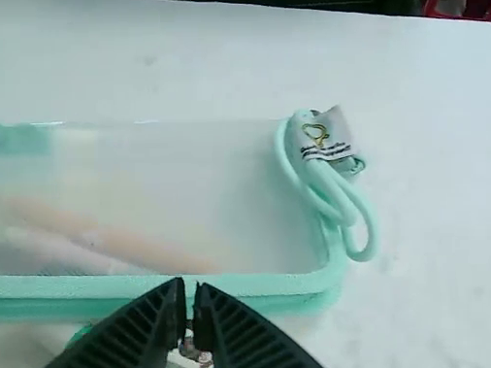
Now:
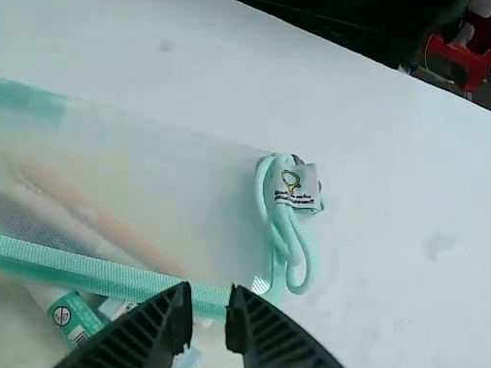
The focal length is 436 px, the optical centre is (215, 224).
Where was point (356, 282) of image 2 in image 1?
[435, 238]
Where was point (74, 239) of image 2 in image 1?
[83, 269]
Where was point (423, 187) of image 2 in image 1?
[477, 119]
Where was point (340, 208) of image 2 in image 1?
[386, 163]
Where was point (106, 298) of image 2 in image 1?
hidden
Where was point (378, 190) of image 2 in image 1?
[426, 134]
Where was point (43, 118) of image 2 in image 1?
[29, 156]
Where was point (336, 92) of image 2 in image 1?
[342, 53]
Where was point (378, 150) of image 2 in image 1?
[411, 95]
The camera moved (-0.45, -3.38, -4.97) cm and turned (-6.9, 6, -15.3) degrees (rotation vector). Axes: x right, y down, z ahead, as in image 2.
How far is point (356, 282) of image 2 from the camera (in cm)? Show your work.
In image 1: (435, 238)
Lens distortion: small
Without the rotation = (435, 238) rotated by (6.9, -6, 15.3) degrees = (376, 236)
Shift in y = 236 - 282 = -46 px
Pixels from centre = 236 - 224 = 12 px
Depth = (focal length * move down - pixels from centre * move ahead) / shift = (436 * (-3.38) - 12 * (-4.97)) / (-46) = (-1473.68 - (-59.64)) / (-46) = -1414.04 / (-46) = 30.7 cm
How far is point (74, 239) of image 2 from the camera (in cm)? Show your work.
In image 1: (83, 269)
Lens distortion: small
Without the rotation = (83, 269) rotated by (6.9, -6, 15.3) degrees = (31, 174)
Shift in y = 174 - 239 = -65 px
Pixels from centre = 174 - 224 = -50 px
Depth = (focal length * move down - pixels from centre * move ahead) / shift = (436 * (-3.38) - (-50) * (-4.97)) / (-65) = (-1473.68 - 248.5) / (-65) = -1722.18 / (-65) = 26.5 cm
